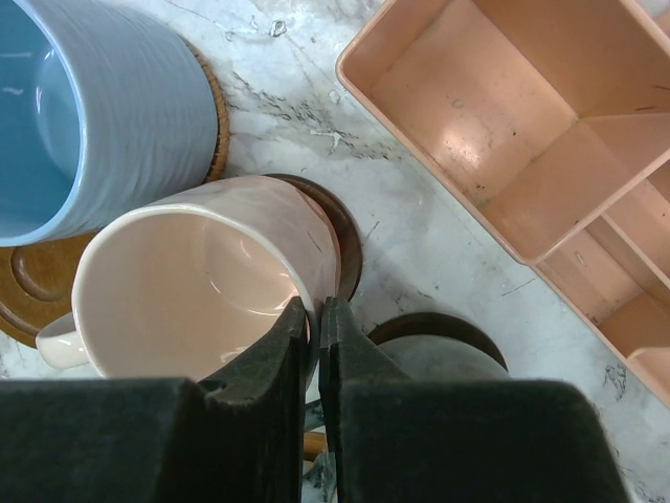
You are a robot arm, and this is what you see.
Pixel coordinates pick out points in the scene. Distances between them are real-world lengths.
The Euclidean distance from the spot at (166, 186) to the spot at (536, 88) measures 172 mm.
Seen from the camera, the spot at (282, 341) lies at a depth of 99 mm.
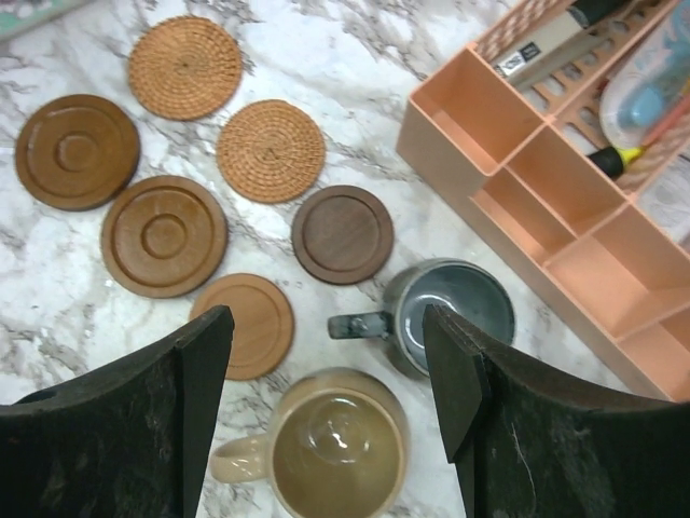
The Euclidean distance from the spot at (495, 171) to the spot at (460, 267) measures 74 mm.
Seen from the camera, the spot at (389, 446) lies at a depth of 274 mm.
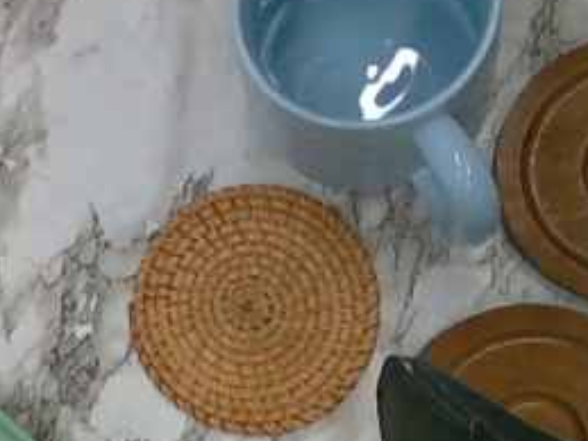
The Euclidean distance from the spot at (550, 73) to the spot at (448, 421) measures 291 mm.
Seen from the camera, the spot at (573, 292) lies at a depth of 369 mm.
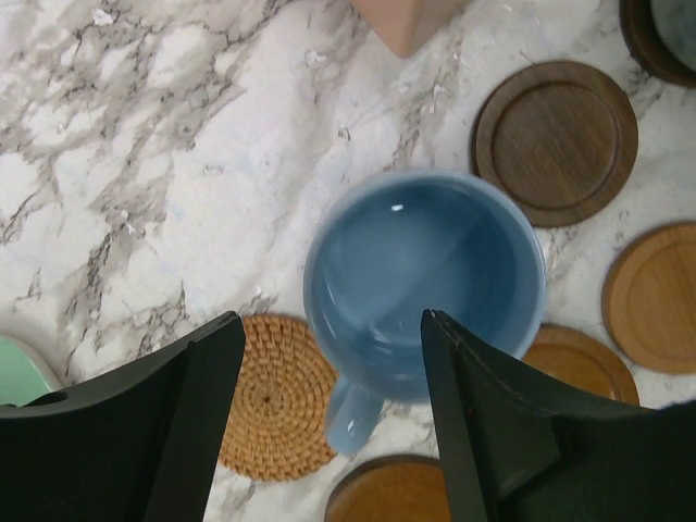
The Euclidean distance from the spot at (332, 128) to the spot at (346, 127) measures 8 mm.
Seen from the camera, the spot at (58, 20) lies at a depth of 239 mm.
